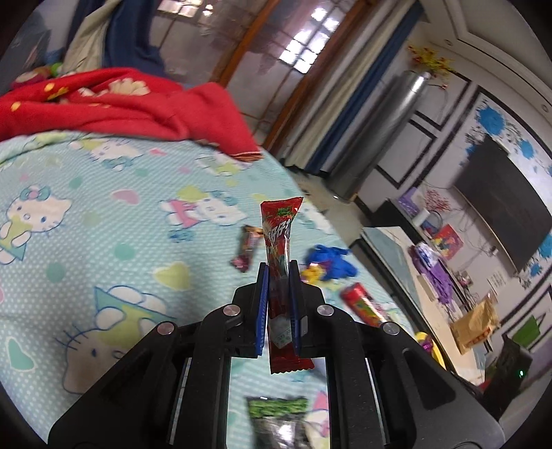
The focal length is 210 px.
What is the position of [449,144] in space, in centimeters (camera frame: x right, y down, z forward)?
(190.1, -82.5, 164.4)

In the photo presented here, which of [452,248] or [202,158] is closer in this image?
[202,158]

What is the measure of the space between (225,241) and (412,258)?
114.3 cm

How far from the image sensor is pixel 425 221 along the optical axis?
1.859 m

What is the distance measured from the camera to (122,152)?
25.3 centimetres

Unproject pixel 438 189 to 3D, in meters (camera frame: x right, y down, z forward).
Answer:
(1.736, -0.331, 1.769)

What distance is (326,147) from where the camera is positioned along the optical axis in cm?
206.2

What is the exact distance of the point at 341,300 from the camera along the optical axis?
0.279 meters

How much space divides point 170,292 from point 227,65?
5.579ft

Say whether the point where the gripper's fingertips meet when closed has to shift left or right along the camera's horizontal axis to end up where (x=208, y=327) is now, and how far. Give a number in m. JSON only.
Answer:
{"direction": "left", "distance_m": 0.023}

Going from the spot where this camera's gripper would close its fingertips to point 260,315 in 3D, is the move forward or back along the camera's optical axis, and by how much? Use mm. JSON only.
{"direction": "back", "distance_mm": 52}

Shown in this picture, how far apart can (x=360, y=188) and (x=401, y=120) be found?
3.292ft

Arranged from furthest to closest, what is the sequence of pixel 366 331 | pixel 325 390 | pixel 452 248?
pixel 452 248
pixel 325 390
pixel 366 331

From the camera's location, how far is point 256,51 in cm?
133.1

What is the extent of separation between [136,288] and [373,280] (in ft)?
1.226

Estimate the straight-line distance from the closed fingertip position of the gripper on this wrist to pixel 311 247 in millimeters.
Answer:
213

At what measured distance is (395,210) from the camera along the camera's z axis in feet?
5.905

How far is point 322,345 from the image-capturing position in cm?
6.5

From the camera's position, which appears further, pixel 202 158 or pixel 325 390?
pixel 202 158

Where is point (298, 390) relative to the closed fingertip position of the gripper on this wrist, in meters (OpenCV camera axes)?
(0.021, 0.121, 0.018)

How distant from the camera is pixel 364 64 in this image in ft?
4.712

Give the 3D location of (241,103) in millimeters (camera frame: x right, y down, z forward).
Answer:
(-303, -1038, 1669)

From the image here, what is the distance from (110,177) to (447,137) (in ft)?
8.844

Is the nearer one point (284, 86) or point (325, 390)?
point (325, 390)

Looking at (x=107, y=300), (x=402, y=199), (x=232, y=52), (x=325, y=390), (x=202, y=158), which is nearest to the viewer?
(x=107, y=300)

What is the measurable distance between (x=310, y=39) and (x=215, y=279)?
210.5cm

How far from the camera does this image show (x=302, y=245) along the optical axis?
32.6 cm
